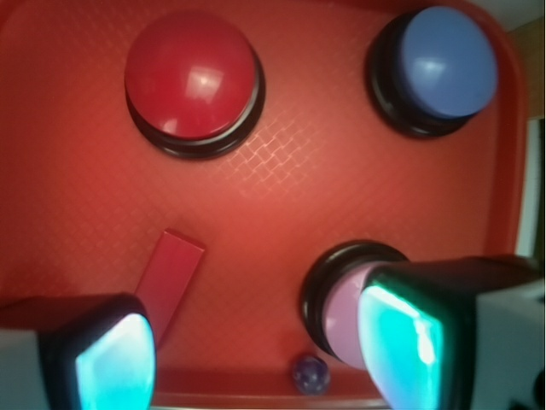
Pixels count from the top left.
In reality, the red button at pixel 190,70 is 2.8 in wide.
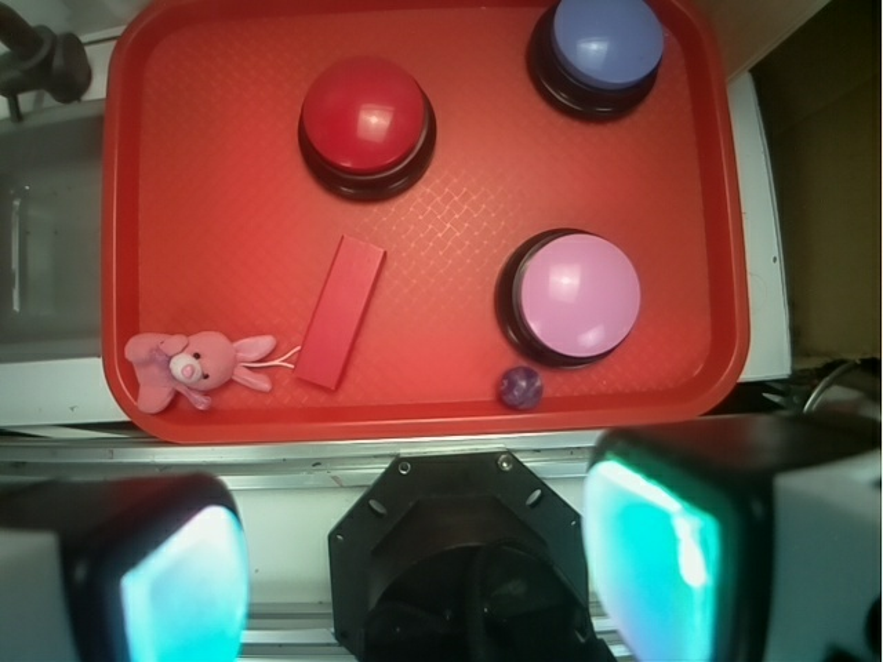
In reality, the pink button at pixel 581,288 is 2.8 in wide.
